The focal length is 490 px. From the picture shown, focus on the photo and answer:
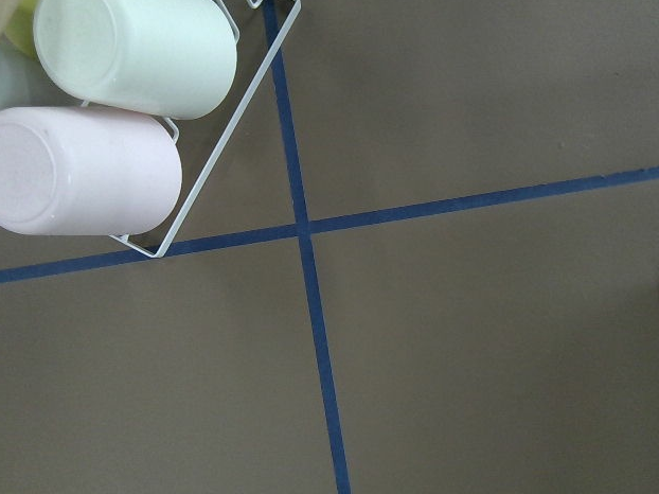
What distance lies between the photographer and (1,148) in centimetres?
21.9

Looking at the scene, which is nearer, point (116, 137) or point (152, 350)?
point (116, 137)

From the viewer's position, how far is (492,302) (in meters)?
0.374

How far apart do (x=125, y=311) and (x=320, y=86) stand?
228 millimetres

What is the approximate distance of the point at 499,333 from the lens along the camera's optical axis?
37.3 centimetres

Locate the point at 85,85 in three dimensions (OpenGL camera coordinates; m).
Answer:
(-0.115, 0.076, -0.231)

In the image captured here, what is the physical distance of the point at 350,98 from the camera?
380mm

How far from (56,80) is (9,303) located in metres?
0.221

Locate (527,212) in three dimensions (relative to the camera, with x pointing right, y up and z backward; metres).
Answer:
(0.151, 0.026, -0.377)

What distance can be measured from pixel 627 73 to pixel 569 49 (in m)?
0.049

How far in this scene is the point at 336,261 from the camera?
14.80 inches

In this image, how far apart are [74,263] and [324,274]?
19.1cm

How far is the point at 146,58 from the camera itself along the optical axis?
0.767 ft

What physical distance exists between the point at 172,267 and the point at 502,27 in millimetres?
315

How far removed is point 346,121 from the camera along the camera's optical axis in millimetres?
380

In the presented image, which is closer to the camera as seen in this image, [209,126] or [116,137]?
[116,137]

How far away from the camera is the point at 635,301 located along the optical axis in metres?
0.374

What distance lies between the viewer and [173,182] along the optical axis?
0.281 meters

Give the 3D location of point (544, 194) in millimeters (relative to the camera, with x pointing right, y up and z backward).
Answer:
(164, 40, -377)

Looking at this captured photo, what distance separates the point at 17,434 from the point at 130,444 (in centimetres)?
8.8

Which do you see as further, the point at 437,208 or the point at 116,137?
the point at 437,208
